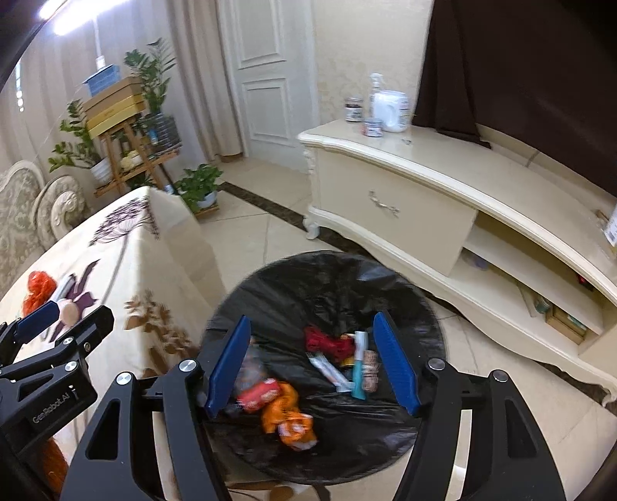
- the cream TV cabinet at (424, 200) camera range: 61 centimeters
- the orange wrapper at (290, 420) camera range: 21 centimeters
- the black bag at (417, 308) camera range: 25 centimeters
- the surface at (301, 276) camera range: 32 centimeters
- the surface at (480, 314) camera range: 64 centimeters
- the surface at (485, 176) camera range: 52 centimeters
